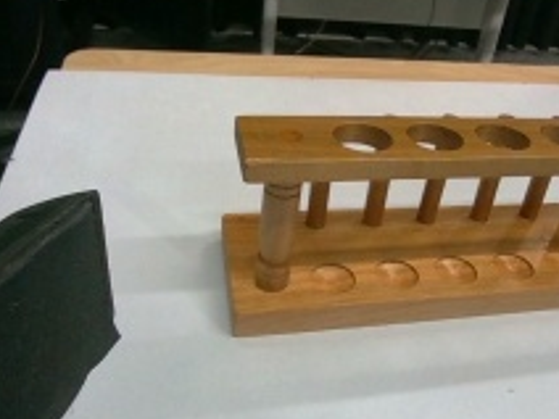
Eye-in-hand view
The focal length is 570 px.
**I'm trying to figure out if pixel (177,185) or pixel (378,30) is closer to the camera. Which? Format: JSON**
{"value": "pixel (177,185)"}

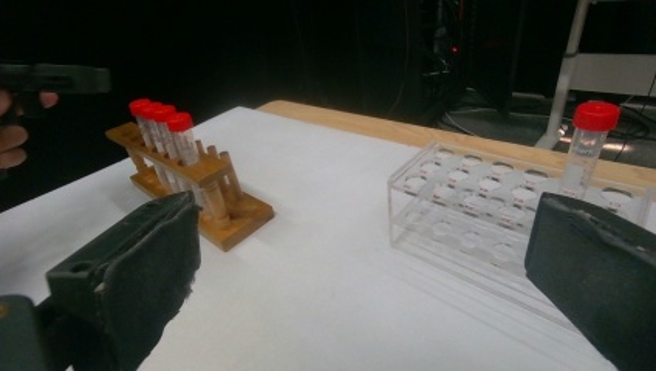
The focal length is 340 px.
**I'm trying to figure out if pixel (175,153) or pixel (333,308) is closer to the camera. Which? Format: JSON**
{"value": "pixel (333,308)"}

